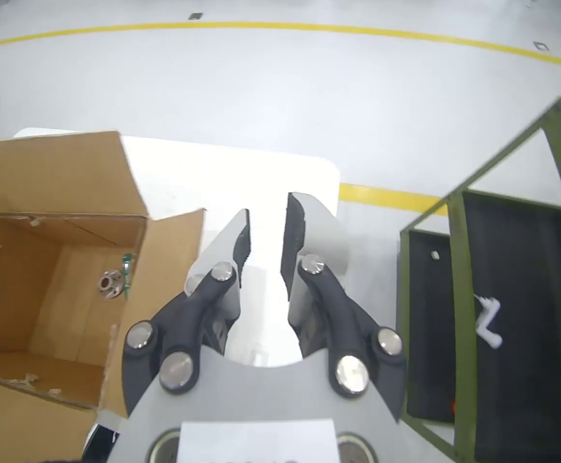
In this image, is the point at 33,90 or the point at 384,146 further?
the point at 33,90

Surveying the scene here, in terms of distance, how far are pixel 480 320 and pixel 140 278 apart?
2.381 feet

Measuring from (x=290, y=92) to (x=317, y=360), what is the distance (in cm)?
165.8

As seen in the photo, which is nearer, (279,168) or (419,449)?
(279,168)

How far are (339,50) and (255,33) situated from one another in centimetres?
67.8

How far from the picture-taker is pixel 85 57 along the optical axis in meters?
1.644

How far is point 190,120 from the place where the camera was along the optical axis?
4.514 feet

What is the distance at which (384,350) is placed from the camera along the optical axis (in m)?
0.070

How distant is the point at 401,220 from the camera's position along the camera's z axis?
1.123 m

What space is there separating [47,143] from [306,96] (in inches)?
57.21

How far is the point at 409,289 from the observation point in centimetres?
87.7

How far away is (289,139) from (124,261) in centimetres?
109.7

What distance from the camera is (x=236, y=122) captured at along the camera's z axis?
136.0 cm

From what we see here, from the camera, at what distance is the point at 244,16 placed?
5.711ft

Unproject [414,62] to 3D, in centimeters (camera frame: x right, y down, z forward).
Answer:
(94.7, -118.6, 150.8)

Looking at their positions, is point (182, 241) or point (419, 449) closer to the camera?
point (182, 241)

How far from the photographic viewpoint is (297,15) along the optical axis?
1.728 meters

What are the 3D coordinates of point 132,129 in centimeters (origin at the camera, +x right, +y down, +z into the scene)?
(-94.5, -64.1, 136.6)

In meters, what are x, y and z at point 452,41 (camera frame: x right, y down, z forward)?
(1.323, -1.444, 1.588)

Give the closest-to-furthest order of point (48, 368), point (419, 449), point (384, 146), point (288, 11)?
point (48, 368), point (419, 449), point (384, 146), point (288, 11)

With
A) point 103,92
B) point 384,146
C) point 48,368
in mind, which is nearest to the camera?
point 48,368

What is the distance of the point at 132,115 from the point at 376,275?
172.8 cm

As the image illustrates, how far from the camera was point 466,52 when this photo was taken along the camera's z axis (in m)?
1.545
